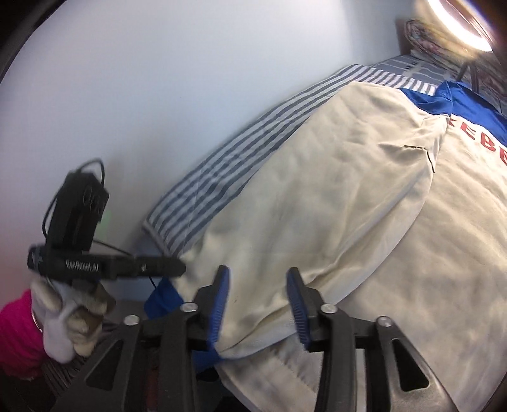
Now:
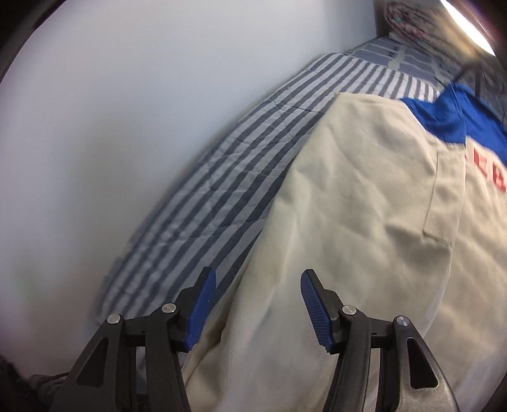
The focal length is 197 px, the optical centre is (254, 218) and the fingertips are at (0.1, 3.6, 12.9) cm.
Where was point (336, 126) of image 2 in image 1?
[345, 96]
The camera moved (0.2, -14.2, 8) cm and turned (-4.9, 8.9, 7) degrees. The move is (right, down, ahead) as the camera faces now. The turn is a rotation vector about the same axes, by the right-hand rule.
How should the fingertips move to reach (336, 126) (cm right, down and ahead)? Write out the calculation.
Match in image 1: (345, 96)
Lens distortion: too large to triangulate
Estimated depth: about 16.8 cm
Right of the camera: about 8.2 cm
Down from the camera: about -9.2 cm
Offset = (right, down, depth) - fingertips = (8.2, -9.2, 16.8) - (0.1, 3.6, 12.9) = (8.1, -12.8, 3.9) cm
Between the fingers? no
